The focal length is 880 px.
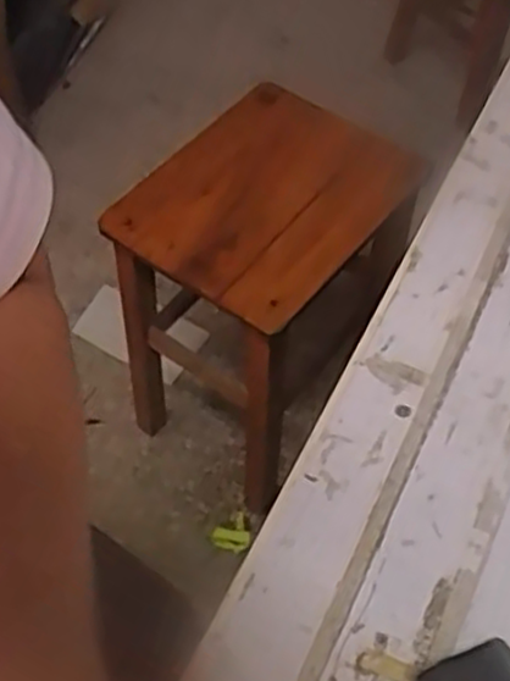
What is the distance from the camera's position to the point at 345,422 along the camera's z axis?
17.69 inches

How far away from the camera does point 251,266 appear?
3.041 ft

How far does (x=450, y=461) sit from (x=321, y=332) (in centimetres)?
89.6

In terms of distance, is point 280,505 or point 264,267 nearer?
point 280,505

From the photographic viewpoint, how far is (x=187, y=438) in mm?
1345

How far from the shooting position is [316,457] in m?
0.44

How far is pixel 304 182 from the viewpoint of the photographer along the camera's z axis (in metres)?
1.01

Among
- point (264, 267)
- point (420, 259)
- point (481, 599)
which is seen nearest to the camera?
point (481, 599)

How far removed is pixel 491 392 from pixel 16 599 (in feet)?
1.03

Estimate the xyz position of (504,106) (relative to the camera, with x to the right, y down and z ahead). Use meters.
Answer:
(0.174, -0.163, 0.622)

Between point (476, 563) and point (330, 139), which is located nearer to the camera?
point (476, 563)

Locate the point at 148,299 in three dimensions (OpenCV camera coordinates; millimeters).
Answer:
(-130, -49, 1071)

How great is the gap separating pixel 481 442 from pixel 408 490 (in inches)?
1.91

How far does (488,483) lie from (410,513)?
0.144ft

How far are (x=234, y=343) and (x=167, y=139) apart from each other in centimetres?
54.2

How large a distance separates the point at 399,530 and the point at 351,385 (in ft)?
0.29

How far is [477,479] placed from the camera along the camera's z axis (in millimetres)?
431

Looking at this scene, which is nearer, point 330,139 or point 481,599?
point 481,599

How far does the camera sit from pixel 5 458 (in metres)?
0.26

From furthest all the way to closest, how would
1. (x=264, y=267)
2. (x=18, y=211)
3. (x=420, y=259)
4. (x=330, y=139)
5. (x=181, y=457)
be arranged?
(x=181, y=457), (x=330, y=139), (x=264, y=267), (x=420, y=259), (x=18, y=211)

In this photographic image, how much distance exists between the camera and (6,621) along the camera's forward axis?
205mm

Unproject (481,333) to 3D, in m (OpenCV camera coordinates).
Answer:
(0.126, -0.003, 0.489)

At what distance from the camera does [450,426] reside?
44.9 centimetres
